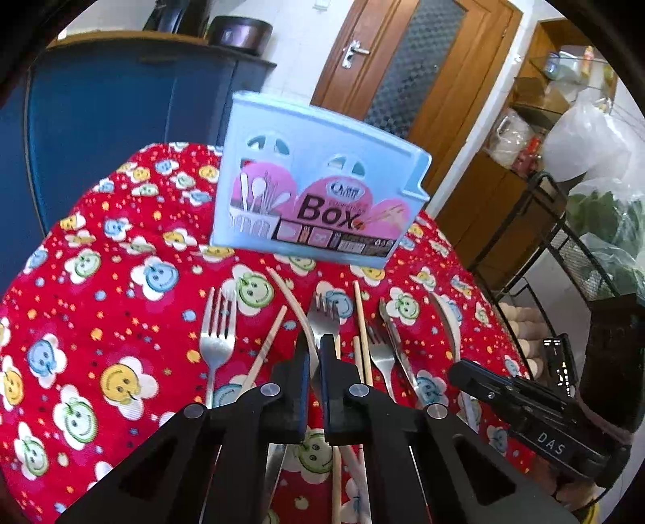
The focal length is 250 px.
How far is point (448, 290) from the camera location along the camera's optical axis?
27.3 centimetres

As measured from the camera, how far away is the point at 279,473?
0.10 meters

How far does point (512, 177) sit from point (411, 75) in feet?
2.41

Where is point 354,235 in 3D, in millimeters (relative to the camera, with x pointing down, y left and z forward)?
(-37, -34, 225)

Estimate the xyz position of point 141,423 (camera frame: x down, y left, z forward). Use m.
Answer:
(0.082, 0.098, 0.094)

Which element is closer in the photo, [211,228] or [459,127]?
[211,228]

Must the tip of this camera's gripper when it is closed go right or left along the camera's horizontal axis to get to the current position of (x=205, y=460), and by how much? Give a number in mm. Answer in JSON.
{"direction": "left", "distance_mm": 31}

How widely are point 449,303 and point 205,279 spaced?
0.26 meters

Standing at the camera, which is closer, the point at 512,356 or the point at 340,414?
the point at 340,414

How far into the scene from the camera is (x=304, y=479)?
106mm

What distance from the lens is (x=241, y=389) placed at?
0.447 feet

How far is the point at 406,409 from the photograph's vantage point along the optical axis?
0.220ft

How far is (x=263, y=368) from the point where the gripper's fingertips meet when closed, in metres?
0.05

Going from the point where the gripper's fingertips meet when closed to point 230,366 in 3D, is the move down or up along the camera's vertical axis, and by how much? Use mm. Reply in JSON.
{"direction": "down", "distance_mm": 23}

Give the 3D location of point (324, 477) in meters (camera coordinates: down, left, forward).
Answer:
(0.116, -0.004, 0.110)

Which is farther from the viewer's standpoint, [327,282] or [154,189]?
[154,189]

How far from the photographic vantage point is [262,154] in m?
0.16

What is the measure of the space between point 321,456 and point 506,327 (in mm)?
435

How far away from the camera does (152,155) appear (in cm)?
30.6

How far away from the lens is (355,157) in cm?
16.9

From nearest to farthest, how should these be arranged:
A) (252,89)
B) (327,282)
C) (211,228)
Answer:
(327,282) → (211,228) → (252,89)

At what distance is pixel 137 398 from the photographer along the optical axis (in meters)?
0.10

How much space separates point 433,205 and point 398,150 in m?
1.41

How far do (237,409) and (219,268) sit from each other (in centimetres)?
13.7

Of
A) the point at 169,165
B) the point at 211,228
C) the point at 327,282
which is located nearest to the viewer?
the point at 327,282

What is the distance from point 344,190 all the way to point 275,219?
0.06 meters

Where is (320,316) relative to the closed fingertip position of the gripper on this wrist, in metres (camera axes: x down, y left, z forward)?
(-0.007, -0.002, 0.044)
